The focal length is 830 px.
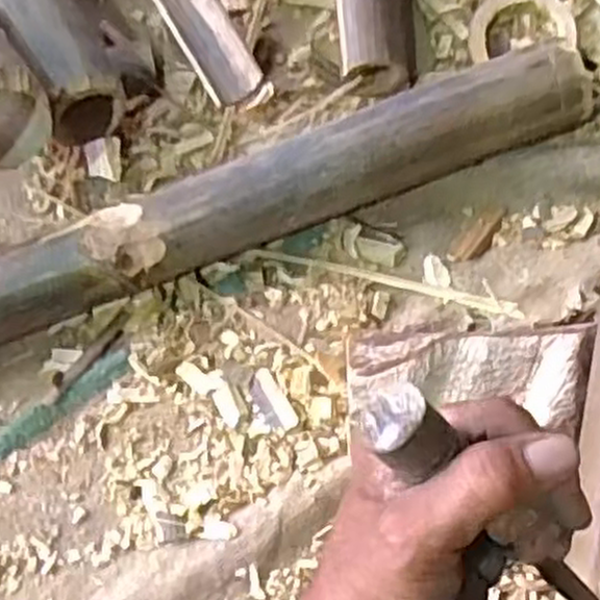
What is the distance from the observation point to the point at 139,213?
0.55m

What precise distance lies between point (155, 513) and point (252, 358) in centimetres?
11.8

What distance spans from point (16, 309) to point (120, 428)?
9.6 cm

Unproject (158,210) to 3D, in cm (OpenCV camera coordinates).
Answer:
(-8.3, -5.1, 54.0)

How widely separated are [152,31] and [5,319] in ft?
0.78

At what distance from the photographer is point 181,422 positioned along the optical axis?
0.56 metres

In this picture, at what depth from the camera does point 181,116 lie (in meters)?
0.63

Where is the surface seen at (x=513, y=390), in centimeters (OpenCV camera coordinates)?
(12.9, 5.4, 48.5)

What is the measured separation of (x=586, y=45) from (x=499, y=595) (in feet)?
1.25

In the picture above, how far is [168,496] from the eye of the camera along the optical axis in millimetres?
541

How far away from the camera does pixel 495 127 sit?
1.727ft

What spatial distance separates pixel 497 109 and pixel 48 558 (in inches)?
15.87

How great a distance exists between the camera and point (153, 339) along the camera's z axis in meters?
0.56

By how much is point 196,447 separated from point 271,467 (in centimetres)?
5.3

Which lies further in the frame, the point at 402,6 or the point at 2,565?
the point at 402,6

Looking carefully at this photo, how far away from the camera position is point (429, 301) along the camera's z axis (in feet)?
1.80

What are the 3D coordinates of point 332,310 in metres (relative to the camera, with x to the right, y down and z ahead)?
(0.023, 0.009, 0.558)

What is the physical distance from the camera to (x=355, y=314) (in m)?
0.56

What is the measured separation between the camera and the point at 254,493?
20.92 inches
